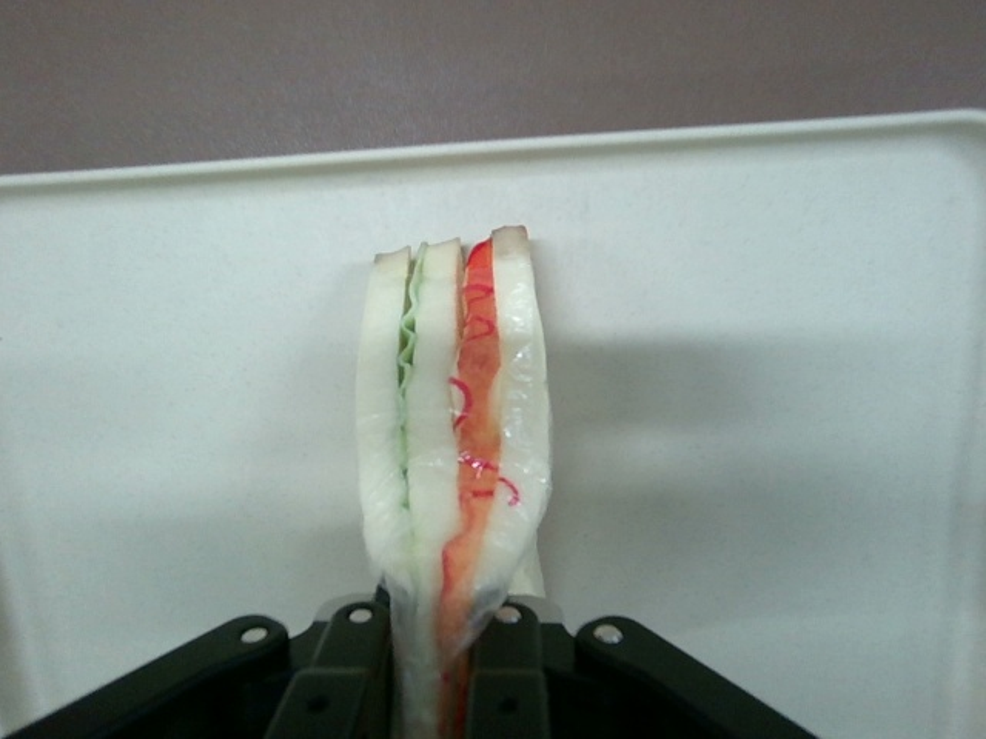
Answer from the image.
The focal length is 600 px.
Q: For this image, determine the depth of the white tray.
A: Approximately 20.5 centimetres.
